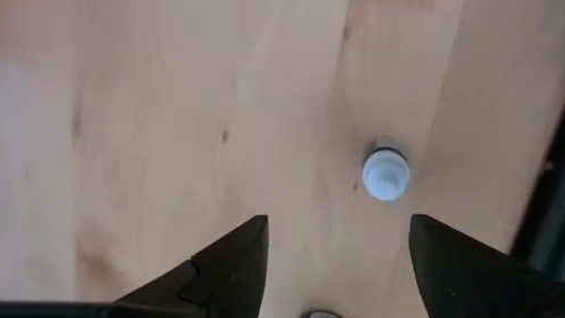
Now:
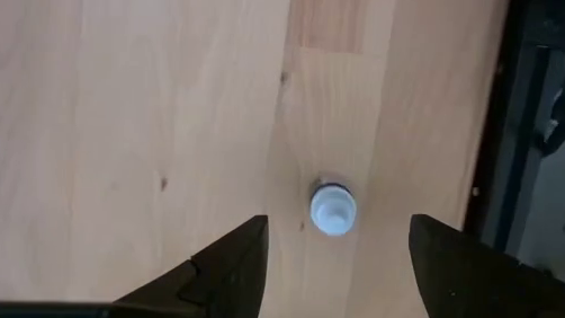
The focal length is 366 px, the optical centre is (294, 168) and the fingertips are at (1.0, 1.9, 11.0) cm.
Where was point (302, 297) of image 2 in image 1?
[351, 253]
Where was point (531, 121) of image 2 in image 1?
out of view
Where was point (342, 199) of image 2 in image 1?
[395, 165]
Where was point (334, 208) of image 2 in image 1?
[386, 174]
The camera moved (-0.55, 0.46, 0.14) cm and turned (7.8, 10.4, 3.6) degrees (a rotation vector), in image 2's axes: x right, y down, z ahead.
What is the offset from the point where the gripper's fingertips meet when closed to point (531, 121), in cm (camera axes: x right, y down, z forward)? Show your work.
In image 1: out of view, so can't triangulate
Estimated depth ~ 16.5 cm
Right of the camera = (x - centre x) * depth / focal length = (531 - 294) * 16.5 / 366 = 10.7 cm
Down from the camera = (y - centre y) * depth / focal length = (121 - 168) * 16.5 / 366 = -2.1 cm
Offset = (right, down, depth) - fingertips = (10.7, -2.1, 16.5) - (1.0, 1.9, 11.0) = (9.7, -4.0, 5.5) cm
If I closed now, would that point be between the fingertips? no
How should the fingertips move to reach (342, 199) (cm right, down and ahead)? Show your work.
In image 1: (395, 165)
Lens distortion: small
With the camera's turn undone = (395, 165) rotated by (-7.8, -10.4, -3.6) degrees = (328, 210)
Parallax in x = 328 - 342 = -14 px
Pixels from centre = 328 - 294 = 34 px
Depth = (focal length * move right - pixels from centre * move ahead) / parallax = (366 * (-0.55) - 34 * 0.14) / (-14) = (-201.3 - 4.76) / (-14) = -206.06 / (-14) = 14.7 cm
Right of the camera = (x - centre x) * depth / focal length = (342 - 294) * 14.7 / 366 = 1.9 cm
Down from the camera = (y - centre y) * depth / focal length = (199 - 168) * 14.7 / 366 = 1.2 cm
Offset = (right, down, depth) - fingertips = (1.9, 1.2, 14.7) - (1.0, 1.9, 11.0) = (0.9, -0.7, 3.7) cm
If I closed now, would that point be between the fingertips? no
